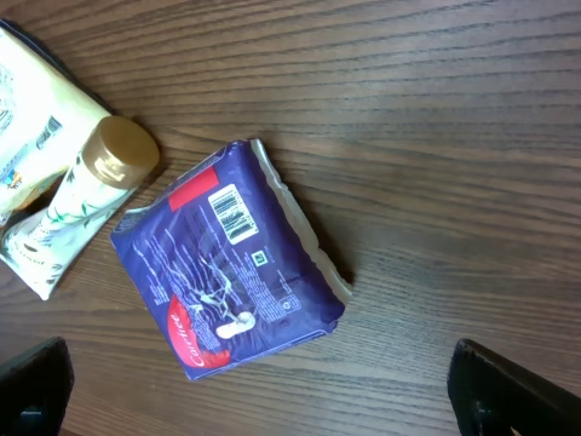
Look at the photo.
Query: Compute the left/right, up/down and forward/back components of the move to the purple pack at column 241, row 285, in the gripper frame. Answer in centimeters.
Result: 1.1 to the left; 6.7 down; 13.0 forward
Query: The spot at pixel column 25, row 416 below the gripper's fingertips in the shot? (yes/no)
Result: Yes
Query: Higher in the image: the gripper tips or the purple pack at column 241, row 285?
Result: The purple pack at column 241, row 285
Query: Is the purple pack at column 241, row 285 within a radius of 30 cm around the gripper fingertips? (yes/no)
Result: Yes
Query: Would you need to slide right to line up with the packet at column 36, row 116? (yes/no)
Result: No
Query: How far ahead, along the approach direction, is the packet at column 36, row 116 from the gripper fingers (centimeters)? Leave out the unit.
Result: 22.9
